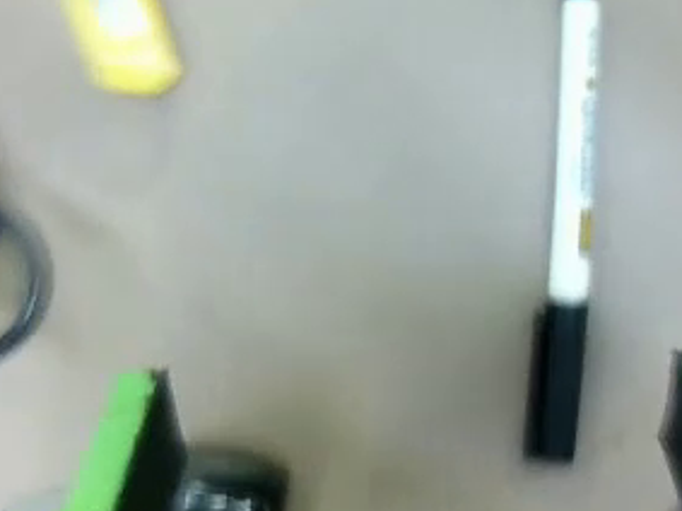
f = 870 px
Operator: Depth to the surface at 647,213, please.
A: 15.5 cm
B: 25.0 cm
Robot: B
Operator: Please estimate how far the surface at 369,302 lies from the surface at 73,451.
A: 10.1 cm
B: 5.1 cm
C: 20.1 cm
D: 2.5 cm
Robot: A
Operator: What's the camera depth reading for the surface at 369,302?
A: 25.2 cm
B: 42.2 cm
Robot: A
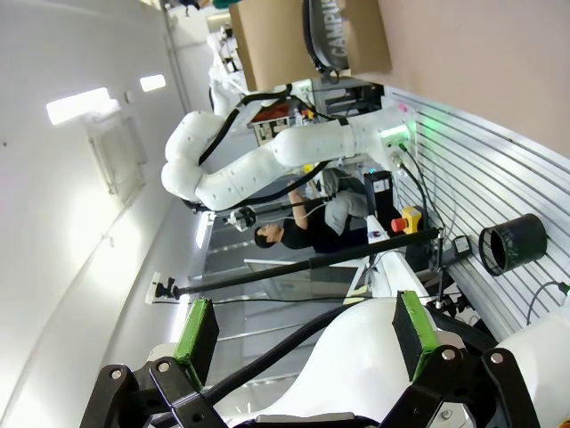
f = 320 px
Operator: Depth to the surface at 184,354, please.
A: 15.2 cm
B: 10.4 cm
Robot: B
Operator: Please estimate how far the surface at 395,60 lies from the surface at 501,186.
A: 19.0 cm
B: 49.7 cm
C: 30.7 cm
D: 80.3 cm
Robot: C
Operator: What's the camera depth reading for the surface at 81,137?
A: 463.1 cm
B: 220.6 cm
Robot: B
